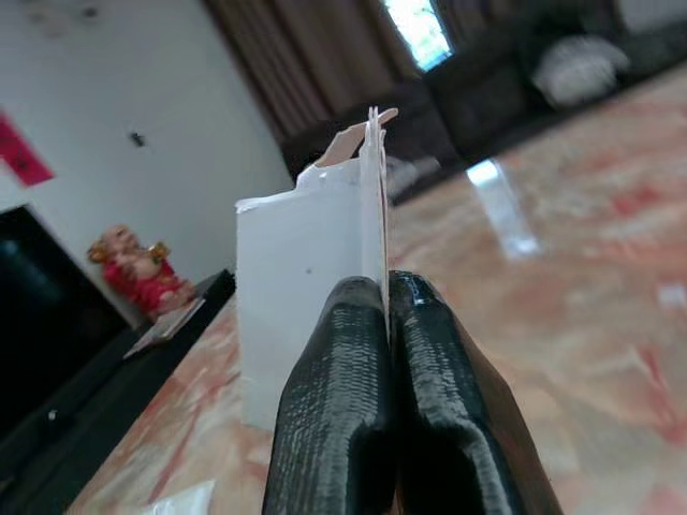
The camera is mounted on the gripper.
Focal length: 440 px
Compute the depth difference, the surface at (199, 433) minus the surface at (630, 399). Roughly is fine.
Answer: Estimated 22 cm.
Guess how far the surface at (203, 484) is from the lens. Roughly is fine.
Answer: I'd say 36 cm.
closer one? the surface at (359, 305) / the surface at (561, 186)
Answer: The closer one is the surface at (359, 305).
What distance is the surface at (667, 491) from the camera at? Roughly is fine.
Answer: Looks like 18 cm.
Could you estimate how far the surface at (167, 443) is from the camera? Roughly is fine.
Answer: Close to 47 cm.
